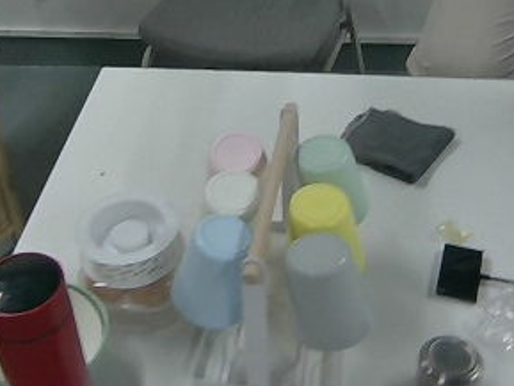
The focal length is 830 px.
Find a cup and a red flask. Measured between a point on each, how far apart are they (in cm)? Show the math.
Cup: at (207, 280), depth ≈ 69.7 cm
Red flask: at (22, 290), depth ≈ 64.9 cm
Difference across the image ≈ 14.3 cm
Depth difference = 69.7 - 64.9 = 4.8 cm
Straight-line distance = √(difference across the image² + depth difference²) = √(14.3² + 4.8²) = 15.1 cm
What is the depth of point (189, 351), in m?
0.81
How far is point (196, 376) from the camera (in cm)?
78.0
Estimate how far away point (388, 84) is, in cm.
119.8
